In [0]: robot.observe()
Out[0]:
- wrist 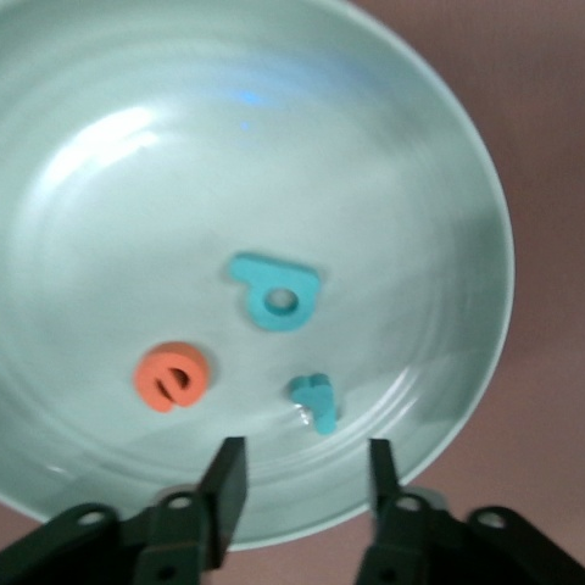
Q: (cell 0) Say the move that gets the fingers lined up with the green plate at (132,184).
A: Left: 5.5 cm / up: 9.6 cm.
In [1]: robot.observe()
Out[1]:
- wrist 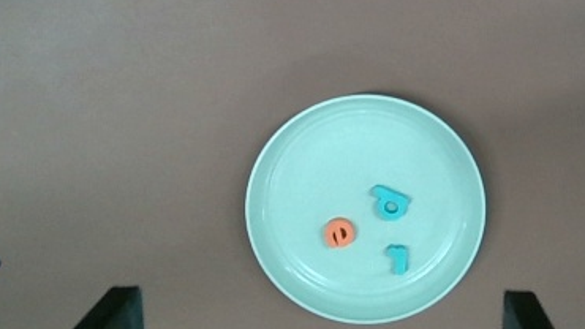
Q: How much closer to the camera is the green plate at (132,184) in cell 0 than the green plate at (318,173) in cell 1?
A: 37.4 cm.
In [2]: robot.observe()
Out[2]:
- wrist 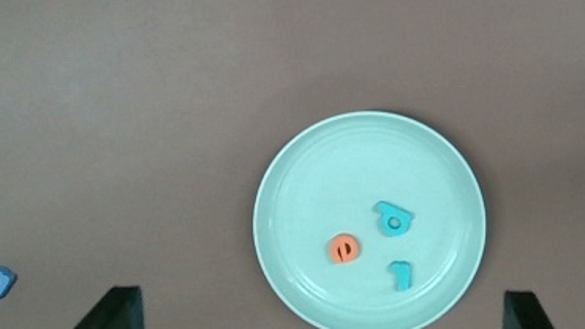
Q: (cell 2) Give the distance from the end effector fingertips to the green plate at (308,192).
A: Roughly 38.2 cm.
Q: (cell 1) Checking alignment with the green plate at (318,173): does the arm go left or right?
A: Left.
